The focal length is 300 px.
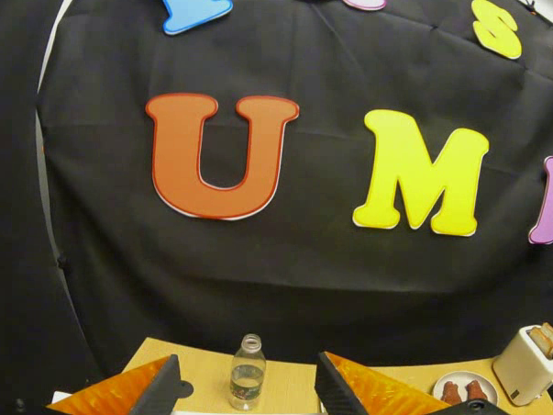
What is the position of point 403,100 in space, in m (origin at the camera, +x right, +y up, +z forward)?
(0.281, 0.274, 0.571)

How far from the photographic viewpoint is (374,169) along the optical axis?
602 millimetres

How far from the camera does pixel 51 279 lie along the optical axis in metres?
0.559

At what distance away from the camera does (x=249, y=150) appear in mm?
595

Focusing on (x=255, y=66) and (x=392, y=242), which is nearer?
(x=255, y=66)

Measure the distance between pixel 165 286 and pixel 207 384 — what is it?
11.03 inches

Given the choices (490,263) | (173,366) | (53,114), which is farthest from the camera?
(490,263)

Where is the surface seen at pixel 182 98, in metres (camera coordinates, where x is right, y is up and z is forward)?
(-0.195, 0.270, 0.569)

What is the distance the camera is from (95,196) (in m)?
0.586

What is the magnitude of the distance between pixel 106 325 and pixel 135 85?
72.0 cm

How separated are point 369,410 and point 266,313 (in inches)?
24.00

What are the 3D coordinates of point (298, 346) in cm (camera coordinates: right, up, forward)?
(6.1, -40.2, 67.4)

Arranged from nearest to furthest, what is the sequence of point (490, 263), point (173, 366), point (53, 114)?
point (173, 366) < point (53, 114) < point (490, 263)

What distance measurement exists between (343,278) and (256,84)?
519 millimetres

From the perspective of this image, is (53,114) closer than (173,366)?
No

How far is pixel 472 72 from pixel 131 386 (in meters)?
0.855

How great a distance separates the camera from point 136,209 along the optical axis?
1.988ft

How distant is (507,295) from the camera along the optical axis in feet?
2.001

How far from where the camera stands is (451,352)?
669 mm

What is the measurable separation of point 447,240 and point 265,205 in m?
0.444

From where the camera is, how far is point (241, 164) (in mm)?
603

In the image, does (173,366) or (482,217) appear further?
(482,217)

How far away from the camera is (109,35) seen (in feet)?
1.671
